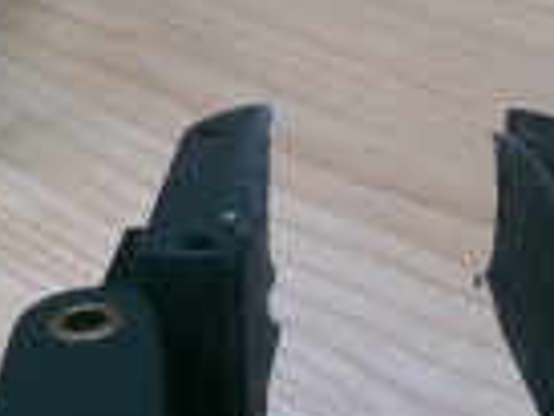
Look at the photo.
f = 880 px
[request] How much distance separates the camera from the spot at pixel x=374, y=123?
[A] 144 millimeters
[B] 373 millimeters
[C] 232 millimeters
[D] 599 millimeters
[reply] C
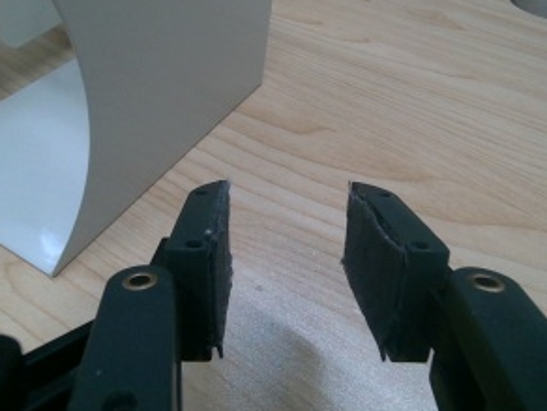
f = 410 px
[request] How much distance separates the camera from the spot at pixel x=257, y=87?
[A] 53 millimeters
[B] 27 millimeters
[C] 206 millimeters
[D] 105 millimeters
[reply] C
